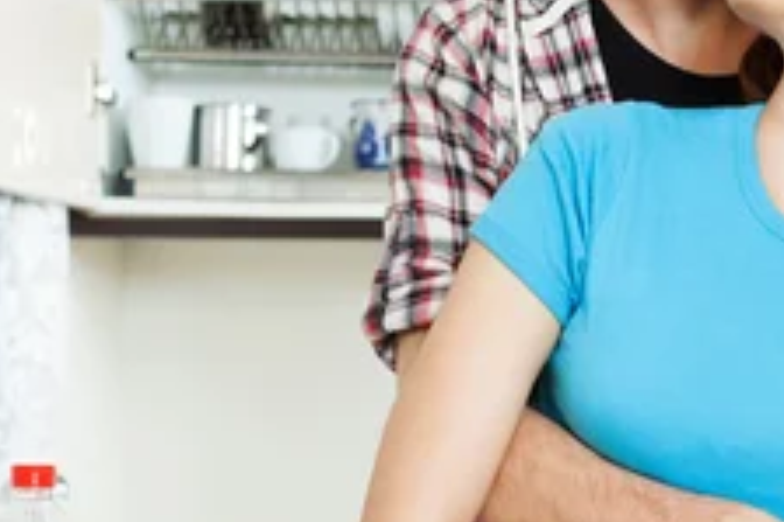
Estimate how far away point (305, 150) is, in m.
3.65
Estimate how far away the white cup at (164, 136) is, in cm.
363.5
